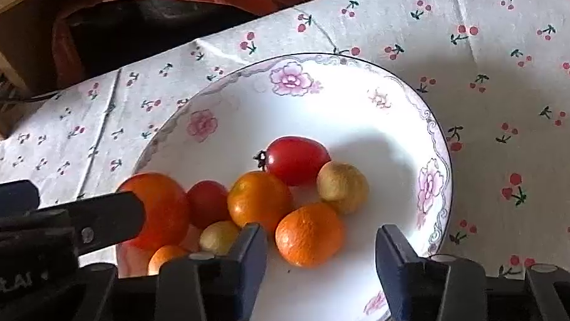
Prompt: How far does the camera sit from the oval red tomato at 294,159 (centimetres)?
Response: 24.4cm.

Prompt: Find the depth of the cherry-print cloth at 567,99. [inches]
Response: 9.6in.

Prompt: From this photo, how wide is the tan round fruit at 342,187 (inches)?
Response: 1.1in.

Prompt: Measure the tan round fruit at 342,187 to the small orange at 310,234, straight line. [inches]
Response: 1.2in.

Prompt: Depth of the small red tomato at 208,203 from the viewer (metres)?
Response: 0.245m.

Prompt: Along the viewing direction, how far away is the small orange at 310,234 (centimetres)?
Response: 21.1cm.

